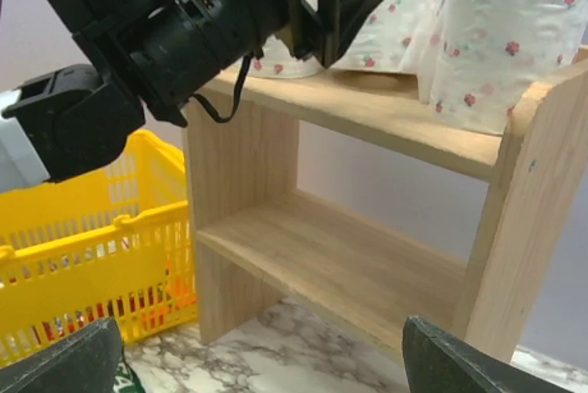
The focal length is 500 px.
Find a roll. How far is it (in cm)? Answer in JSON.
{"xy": [518, 17], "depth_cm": 35.4}
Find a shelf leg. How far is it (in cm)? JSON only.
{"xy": [242, 163], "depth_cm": 69.6}
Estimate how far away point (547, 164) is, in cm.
39.5
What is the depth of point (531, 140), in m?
0.343
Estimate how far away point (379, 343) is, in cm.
51.1
